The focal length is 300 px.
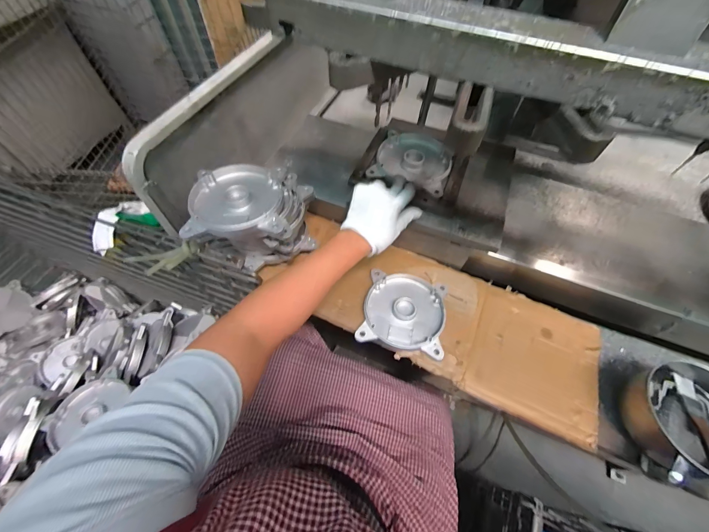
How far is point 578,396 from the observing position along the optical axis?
1.568 ft

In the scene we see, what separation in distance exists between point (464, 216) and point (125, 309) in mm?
1052

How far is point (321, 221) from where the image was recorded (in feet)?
2.082

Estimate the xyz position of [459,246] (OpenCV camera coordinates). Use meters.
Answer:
(0.195, -0.036, 0.560)

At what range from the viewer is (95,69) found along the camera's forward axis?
153.0 centimetres

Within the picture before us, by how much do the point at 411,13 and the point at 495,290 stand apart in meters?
0.465

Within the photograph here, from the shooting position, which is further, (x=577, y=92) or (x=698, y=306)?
(x=698, y=306)

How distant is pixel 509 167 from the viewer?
2.046 ft

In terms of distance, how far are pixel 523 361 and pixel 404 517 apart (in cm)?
31.0

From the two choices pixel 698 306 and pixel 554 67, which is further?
pixel 698 306

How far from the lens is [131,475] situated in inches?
7.59

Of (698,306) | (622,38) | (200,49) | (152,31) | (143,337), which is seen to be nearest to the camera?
(622,38)

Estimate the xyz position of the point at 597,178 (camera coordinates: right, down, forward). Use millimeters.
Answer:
(665, -240, 823)

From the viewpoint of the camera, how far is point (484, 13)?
0.264 m

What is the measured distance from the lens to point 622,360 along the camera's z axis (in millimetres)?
512

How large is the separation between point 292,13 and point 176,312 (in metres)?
0.881

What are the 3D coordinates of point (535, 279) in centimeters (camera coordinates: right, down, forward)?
(33.9, 2.4, 56.3)

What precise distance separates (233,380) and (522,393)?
1.428ft

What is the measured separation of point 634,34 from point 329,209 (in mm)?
485

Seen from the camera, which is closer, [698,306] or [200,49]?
[698,306]

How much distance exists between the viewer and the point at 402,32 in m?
0.267

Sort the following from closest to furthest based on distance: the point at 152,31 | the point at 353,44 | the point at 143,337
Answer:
1. the point at 353,44
2. the point at 143,337
3. the point at 152,31

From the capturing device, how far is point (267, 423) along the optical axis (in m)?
0.524
